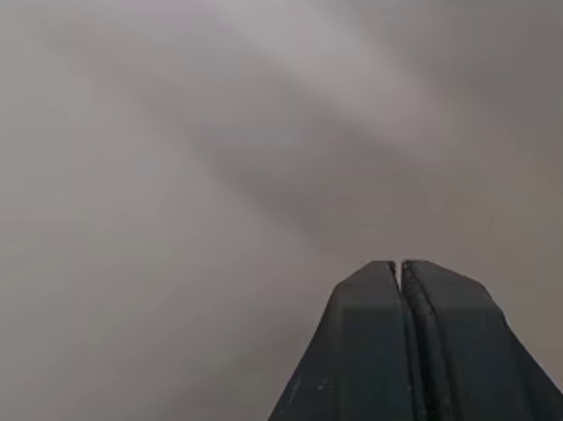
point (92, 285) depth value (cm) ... 10
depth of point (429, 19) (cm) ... 18
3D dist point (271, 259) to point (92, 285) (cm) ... 3
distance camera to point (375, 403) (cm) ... 7
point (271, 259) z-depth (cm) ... 12
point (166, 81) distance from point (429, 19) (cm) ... 8
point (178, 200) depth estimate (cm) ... 12
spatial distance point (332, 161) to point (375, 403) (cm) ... 8
